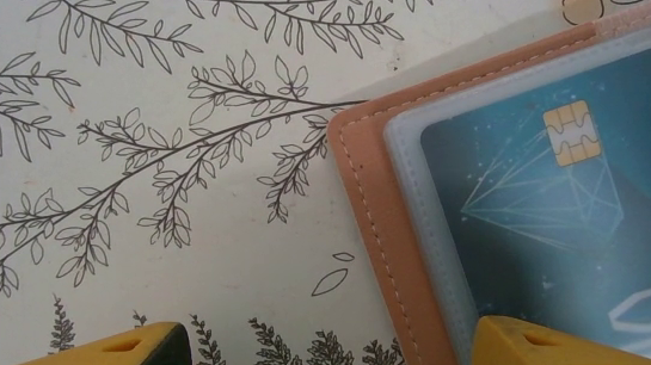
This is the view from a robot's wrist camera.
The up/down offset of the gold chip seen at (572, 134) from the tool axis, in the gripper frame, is 3.8 cm up.
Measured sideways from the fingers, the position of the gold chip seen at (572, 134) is 4.8 cm to the right.
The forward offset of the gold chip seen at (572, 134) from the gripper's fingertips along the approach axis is 1.7 cm.
